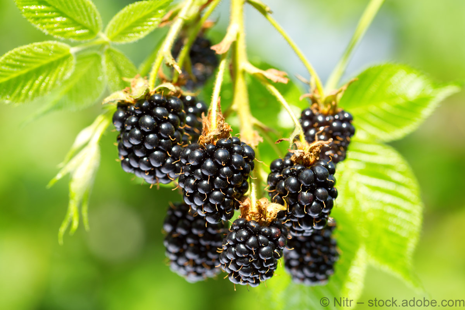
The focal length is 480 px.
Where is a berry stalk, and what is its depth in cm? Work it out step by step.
Position in the image: (297, 52)
Opposite edges: (254, 5), (323, 97)
Size in pixels = sqrt((323 - 254)**2 + (97 - 5)**2) = 115 px
True size ~ 3.3 cm
Distance = focal length * true size / size in pixels = 480 * 3.3 / 115 = 13.8 cm
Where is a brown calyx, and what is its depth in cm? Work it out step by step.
Position in the image: (327, 100)
Opposite edges: (310, 107), (356, 80)
Size in pixels = sqrt((356 - 310)**2 + (107 - 80)**2) = 53 px
True size ~ 1.5 cm
Distance = focal length * true size / size in pixels = 480 * 1.5 / 53 = 13.6 cm
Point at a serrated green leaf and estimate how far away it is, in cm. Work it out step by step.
Position in the image: (383, 205)
Opposite edges: (364, 142), (411, 284)
Size in pixels = sqrt((411 - 364)**2 + (284 - 142)**2) = 150 px
True size ~ 5.2 cm
Distance = focal length * true size / size in pixels = 480 * 5.2 / 150 = 16.6 cm
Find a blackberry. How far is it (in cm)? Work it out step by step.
Position in the image: (151, 137)
Opposite edges: (150, 97), (152, 183)
Size in pixels = sqrt((152 - 150)**2 + (183 - 97)**2) = 86 px
True size ~ 2.2 cm
Distance = focal length * true size / size in pixels = 480 * 2.2 / 86 = 12.3 cm
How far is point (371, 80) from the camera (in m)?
0.167
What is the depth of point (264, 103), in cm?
16.7
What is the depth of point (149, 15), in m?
0.125
